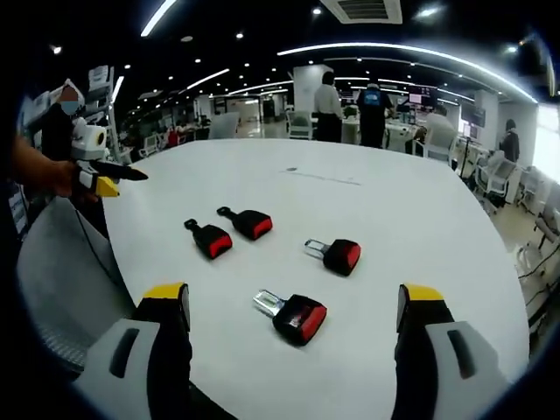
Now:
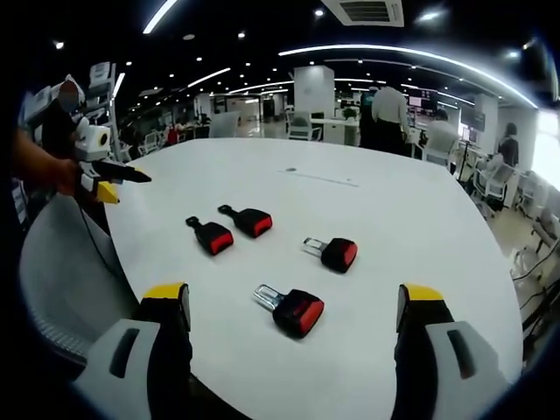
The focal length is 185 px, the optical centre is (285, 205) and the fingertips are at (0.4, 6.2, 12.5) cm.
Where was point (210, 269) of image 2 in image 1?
[208, 274]
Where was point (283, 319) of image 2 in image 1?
[284, 326]
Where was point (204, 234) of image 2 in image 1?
[202, 237]
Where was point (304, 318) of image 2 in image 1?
[305, 324]
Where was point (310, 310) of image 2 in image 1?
[312, 316]
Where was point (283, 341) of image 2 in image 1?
[284, 348]
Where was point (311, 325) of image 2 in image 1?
[313, 331]
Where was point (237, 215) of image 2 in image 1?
[236, 217]
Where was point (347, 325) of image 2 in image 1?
[350, 329]
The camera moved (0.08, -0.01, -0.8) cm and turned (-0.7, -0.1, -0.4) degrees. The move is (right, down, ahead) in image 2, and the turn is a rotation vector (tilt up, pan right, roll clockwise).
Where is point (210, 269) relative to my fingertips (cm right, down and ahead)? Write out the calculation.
In image 1: (208, 274)
Lens distortion: too large to triangulate
Depth ~ 27.2 cm
Right of the camera ~ -12.3 cm
Down from the camera ~ 10.6 cm
Offset = (right, down, depth) - fingertips = (-12.3, 10.6, 27.2) - (0.4, 6.2, 12.5) = (-12.7, 4.4, 14.7) cm
Between the fingers? no
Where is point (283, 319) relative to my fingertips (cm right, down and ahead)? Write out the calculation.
In image 1: (284, 326)
Lens distortion: too large to triangulate
Depth ~ 18.0 cm
Right of the camera ~ -0.2 cm
Down from the camera ~ 12.9 cm
Offset = (right, down, depth) - fingertips = (-0.2, 12.9, 18.0) - (0.4, 6.2, 12.5) = (-0.6, 6.7, 5.5) cm
Between the fingers? no
